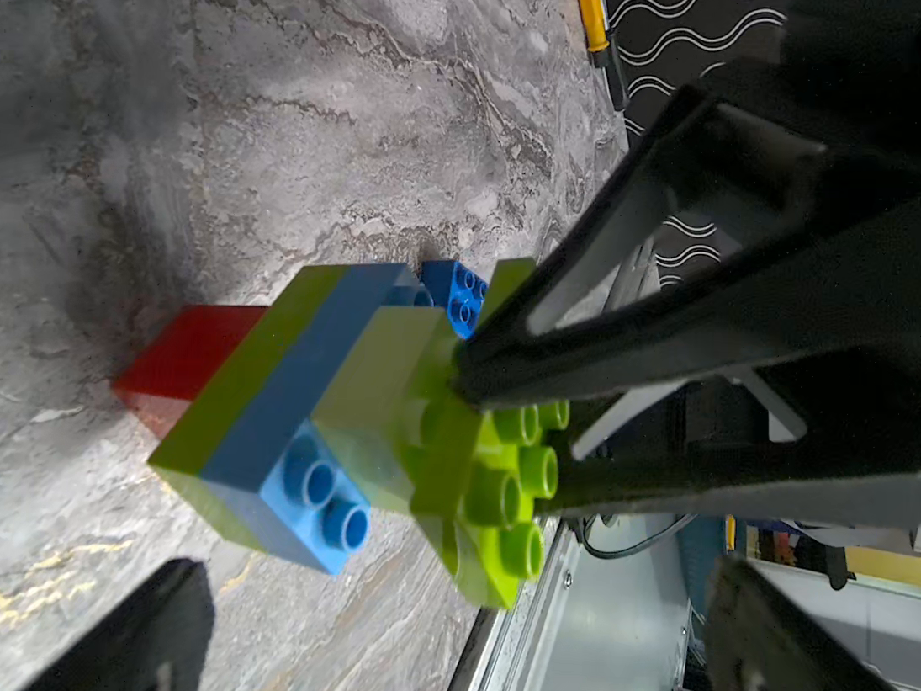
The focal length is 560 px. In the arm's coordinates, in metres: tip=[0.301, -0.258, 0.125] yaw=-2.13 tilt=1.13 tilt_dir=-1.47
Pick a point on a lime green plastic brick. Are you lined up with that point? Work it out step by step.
Lime green plastic brick: pixel (494, 539)
Going straight down, the gripper lands at: (278, 543)
Gap right in the picture ~ 0.011 m
Gap up in the picture ~ 0.005 m
Picture right, in the arm's axes = (cos(yaw), sin(yaw)) = (cos(-2.13), sin(-2.13)) = (-0.531, -0.848)
Picture up, in the arm's axes = (-sin(yaw), cos(yaw)) = (0.848, -0.531)
Move = gap right * picture right + gap up * picture up = 0.011 * (-0.531, -0.848) + 0.005 * (0.848, -0.531) = (-0.002, -0.012) m
Goal = tip + move = (0.301, -0.258) + (-0.002, -0.012) = (0.299, -0.270) m
Length of the move = sqrt((-0.002)**2 + (-0.012)**2) = 0.012 m
Lined up (within 0.02 m)? 0.012 < 0.02, so yes
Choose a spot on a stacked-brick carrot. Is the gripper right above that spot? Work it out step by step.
Stacked-brick carrot: pixel (277, 398)
Going straight down, the gripper lands at: (278, 543)
Gap right in the picture ~ 0.002 m
Gap up in the picture ~ 0.027 m
Picture right, in the arm's axes = (cos(yaw), sin(yaw)) = (cos(-2.13), sin(-2.13)) = (-0.531, -0.848)
Picture up, in the arm's axes = (-sin(yaw), cos(yaw)) = (0.848, -0.531)
Move = gap right * picture right + gap up * picture up = 0.002 * (-0.531, -0.848) + 0.027 * (0.848, -0.531) = (0.022, -0.016) m
Goal = tip + move = (0.301, -0.258) + (0.022, -0.016) = (0.323, -0.274) m
Length of the move = sqrt(0.022**2 + (-0.016)**2) = 0.027 m
Lined up (within 0.02 m)? 0.027 >= 0.02, so no
